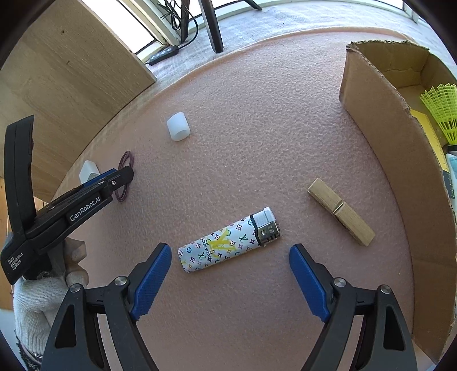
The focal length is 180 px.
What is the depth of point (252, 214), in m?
0.125
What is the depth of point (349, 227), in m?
0.096
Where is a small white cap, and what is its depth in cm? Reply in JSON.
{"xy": [178, 126], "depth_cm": 16.2}
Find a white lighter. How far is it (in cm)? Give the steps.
Pixel: (256, 229)
Endpoints: (222, 228), (235, 256)
Apparent span = sqrt((235 - 222)^2 + (256 - 228)^2) = 31 px
True span ≈ 2.2 cm
Distance = focal length * true span / apparent span = 180 * 2.2 / 31 = 12.8 cm
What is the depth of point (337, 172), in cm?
11.5
